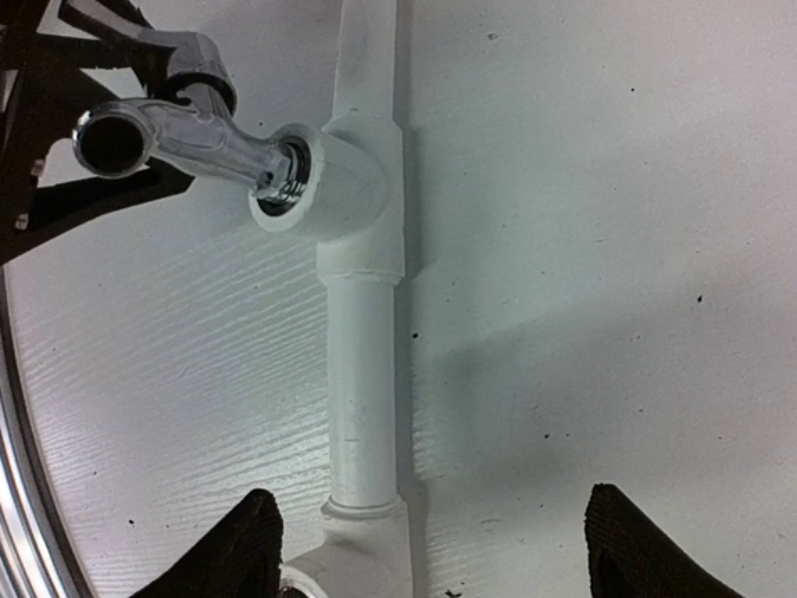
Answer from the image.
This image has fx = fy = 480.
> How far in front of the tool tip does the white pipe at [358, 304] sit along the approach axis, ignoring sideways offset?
8.7cm
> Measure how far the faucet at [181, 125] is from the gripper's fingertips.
11.5cm
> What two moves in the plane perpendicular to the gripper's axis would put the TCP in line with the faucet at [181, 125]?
Left by 7.0cm; up by 7.3cm
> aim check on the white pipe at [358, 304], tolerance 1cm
Nope
